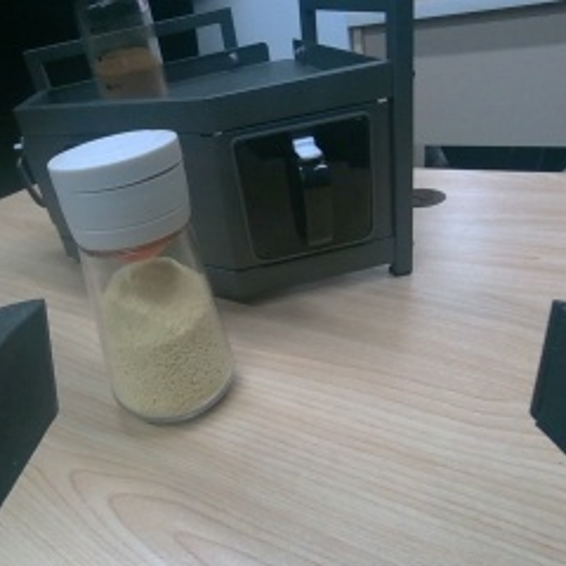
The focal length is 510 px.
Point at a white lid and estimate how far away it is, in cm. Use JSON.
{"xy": [121, 185], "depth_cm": 22.8}
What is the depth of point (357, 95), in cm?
32.8
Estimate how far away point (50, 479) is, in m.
0.267
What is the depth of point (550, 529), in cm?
20.2
